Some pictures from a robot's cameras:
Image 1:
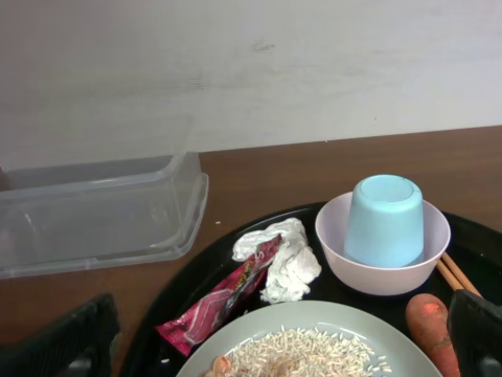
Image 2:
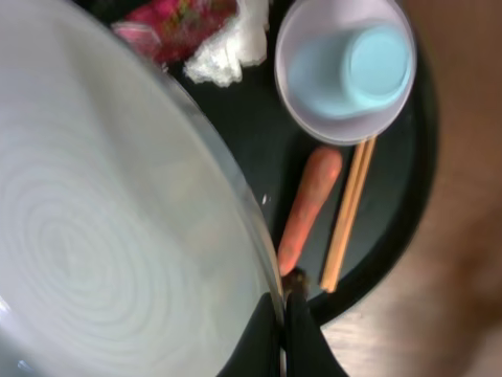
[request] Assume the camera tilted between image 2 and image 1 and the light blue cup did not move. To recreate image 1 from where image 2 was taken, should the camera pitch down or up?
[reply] Up
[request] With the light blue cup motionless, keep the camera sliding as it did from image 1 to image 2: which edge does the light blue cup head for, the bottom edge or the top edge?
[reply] The top edge
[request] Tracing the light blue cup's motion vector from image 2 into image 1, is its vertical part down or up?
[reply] Down
